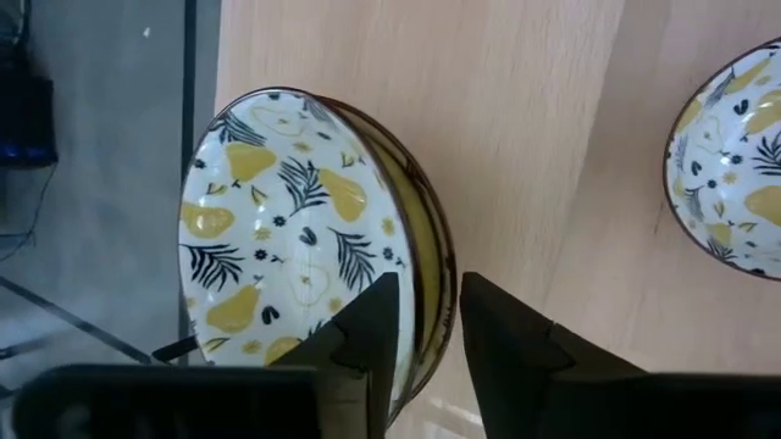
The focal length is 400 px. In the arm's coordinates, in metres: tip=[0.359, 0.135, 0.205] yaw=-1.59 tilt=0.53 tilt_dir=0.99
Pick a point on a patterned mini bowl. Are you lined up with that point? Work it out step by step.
Patterned mini bowl: at (723, 157)
Going straight down, the gripper lands at: (430, 292)
Gap right in the picture ~ 0.109 m
Gap up in the picture ~ 0.049 m
Picture right, in the arm's axes = (cos(yaw), sin(yaw)) = (cos(-1.59), sin(-1.59)) = (-0.019, -1.000)
Picture up, in the arm's axes = (-sin(yaw), cos(yaw)) = (1.000, -0.019)
Move = gap right * picture right + gap up * picture up = 0.109 * (-0.019, -1.000) + 0.049 * (1.000, -0.019) = (0.047, -0.110) m
Target = tip + move = (0.359, 0.135) + (0.047, -0.110) = (0.406, 0.025) m
Length of the move = sqrt(0.047**2 + (-0.110)**2) = 0.120 m
Lined up (within 0.02 m)? 0.120 >= 0.02, so no
